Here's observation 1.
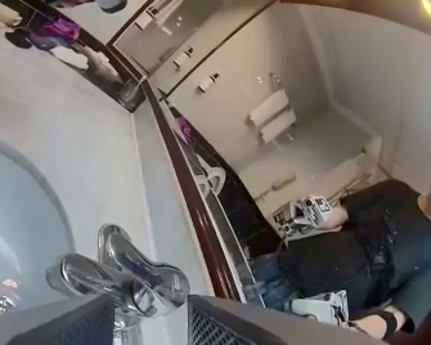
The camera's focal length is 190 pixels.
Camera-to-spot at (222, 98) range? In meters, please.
From the lens, the spot at (222, 98) is about 1.504 metres away.
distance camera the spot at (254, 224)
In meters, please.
Relative to the camera, the spot at (254, 224) sits at a depth of 1.803 metres.
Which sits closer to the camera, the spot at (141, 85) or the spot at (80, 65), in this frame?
Of the spot at (141, 85) and the spot at (80, 65), the lower depth value goes to the spot at (80, 65).
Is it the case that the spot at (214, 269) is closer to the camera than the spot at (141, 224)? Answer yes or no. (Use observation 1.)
yes
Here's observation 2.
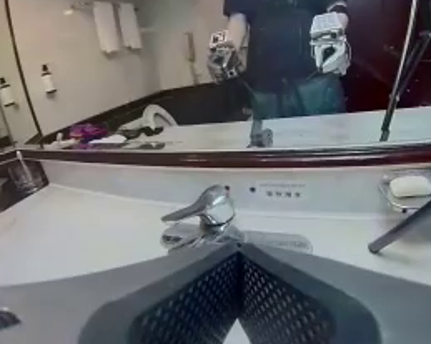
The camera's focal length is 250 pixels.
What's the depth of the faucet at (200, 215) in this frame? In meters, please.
The range from the camera to the faucet at (200, 215) is 0.376 metres.
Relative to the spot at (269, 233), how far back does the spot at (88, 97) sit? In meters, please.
Measured from the camera, the spot at (88, 97) sits behind the spot at (269, 233) by 1.110 metres.
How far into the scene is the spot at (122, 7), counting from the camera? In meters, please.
The spot at (122, 7) appears at a camera distance of 1.540 metres.
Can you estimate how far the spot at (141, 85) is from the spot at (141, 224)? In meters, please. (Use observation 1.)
In the real scene, the spot at (141, 224) and the spot at (141, 85) are separated by 0.733 metres, point to point.
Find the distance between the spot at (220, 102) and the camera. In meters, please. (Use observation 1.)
The estimated depth of the spot at (220, 102) from the camera is 1.520 metres.
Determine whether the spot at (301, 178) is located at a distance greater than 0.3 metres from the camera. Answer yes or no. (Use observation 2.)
yes
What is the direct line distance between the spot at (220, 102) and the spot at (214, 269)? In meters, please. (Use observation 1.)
From the spot at (220, 102) to the spot at (214, 269) it is 1.432 metres.
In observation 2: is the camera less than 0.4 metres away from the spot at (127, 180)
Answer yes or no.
no
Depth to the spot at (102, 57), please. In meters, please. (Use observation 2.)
Along the camera's viewing axis, the spot at (102, 57) is 1.554 metres out.
